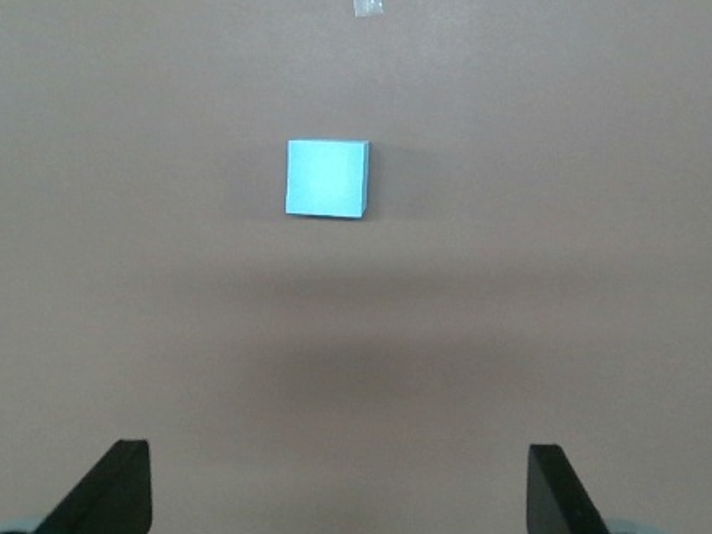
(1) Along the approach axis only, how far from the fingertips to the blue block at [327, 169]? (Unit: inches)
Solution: The blue block at [327, 169]: 14.3 in.
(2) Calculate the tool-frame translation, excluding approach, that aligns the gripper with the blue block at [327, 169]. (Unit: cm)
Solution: Move 3.4 cm left and 6.7 cm up.
